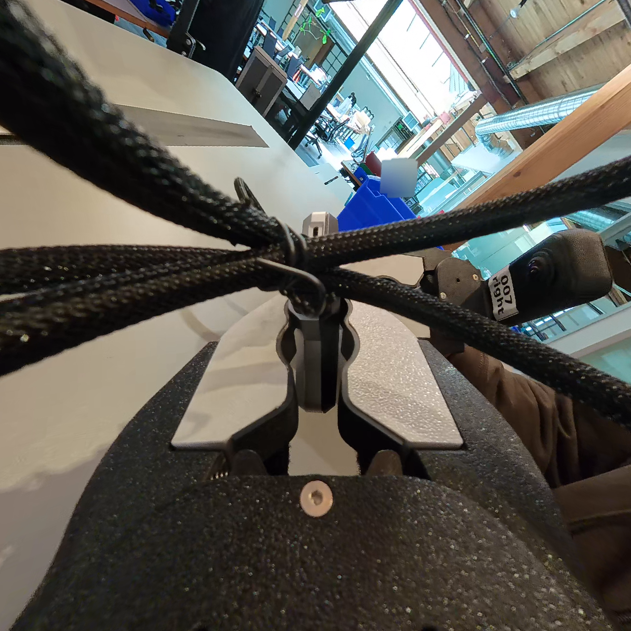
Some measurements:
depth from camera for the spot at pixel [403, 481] The camera is 52 millimetres from the spot at pixel [403, 481].
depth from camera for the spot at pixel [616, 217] The camera is 2709 millimetres from the spot at pixel [616, 217].
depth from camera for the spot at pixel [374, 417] The camera is 68 millimetres from the spot at pixel [374, 417].
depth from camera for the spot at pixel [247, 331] The camera is 99 millimetres from the spot at pixel [247, 331].
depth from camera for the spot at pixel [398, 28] The camera is 4580 millimetres from the spot at pixel [398, 28].
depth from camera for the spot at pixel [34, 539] The camera is 88 millimetres from the spot at pixel [34, 539].
